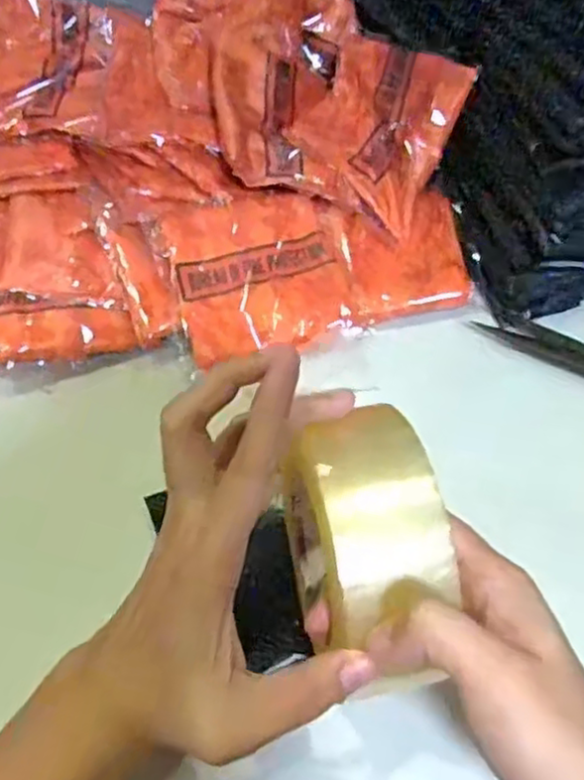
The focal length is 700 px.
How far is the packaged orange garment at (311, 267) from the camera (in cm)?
51.7
